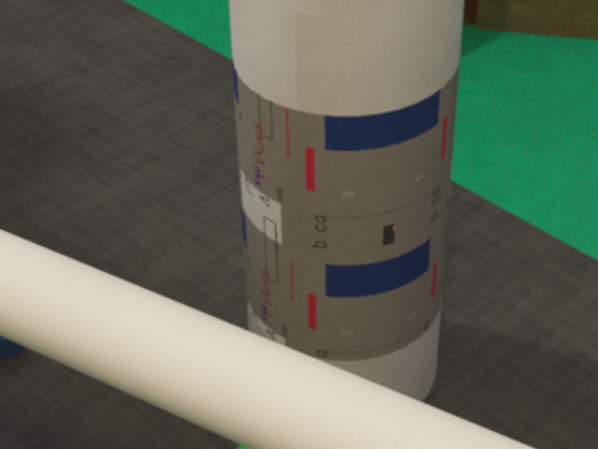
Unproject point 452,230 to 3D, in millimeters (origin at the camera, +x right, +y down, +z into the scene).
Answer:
(71, 3, 584)

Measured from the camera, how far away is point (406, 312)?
46.1 centimetres

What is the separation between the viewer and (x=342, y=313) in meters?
0.452

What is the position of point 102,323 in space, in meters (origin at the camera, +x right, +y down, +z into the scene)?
(-0.036, 0.018, 0.233)

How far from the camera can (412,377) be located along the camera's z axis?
1.601 feet

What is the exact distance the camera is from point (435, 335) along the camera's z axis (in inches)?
19.38

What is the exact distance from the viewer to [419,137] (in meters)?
0.411

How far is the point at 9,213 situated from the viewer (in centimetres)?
59.9

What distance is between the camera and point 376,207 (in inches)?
16.61

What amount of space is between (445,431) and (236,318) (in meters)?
0.336

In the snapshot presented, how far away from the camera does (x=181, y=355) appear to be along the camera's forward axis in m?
0.226

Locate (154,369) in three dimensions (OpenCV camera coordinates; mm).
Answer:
(-26, 26, 228)

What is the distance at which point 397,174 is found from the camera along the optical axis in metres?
0.416
